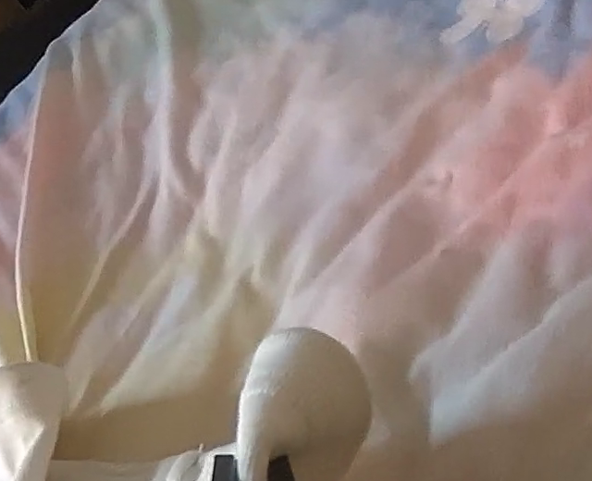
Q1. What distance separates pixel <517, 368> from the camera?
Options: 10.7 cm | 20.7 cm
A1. 20.7 cm

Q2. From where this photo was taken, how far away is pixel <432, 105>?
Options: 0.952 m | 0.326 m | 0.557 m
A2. 0.326 m

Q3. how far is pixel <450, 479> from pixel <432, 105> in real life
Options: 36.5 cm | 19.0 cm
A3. 19.0 cm

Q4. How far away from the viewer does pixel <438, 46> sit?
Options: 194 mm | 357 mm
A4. 357 mm

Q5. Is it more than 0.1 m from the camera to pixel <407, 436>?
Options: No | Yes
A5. Yes

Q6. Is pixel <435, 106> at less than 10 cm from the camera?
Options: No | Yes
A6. No

